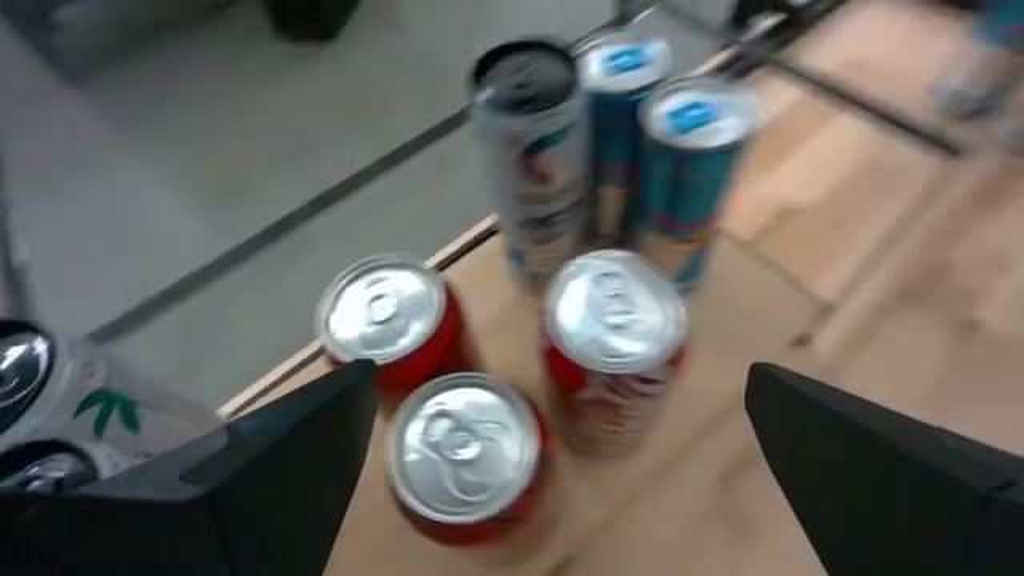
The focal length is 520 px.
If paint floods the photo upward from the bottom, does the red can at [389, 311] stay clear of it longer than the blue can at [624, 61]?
no
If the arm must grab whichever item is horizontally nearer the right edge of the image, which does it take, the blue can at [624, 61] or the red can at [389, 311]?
the blue can
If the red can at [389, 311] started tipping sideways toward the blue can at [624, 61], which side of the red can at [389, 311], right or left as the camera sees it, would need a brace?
right
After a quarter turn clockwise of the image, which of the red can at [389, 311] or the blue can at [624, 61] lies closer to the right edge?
the blue can
